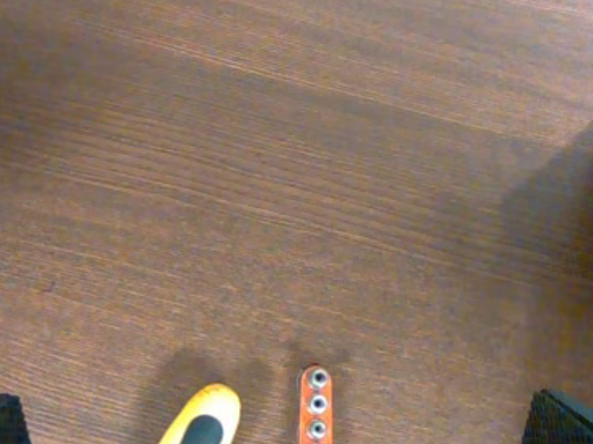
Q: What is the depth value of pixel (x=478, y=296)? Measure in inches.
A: 12.6 in
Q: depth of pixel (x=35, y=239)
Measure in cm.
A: 30.1 cm
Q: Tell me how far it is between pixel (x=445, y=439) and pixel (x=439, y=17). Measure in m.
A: 0.297 m
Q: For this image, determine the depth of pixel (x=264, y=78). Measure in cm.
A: 36.2 cm
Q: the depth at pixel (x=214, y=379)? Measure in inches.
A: 11.1 in
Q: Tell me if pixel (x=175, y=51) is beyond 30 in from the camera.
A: no
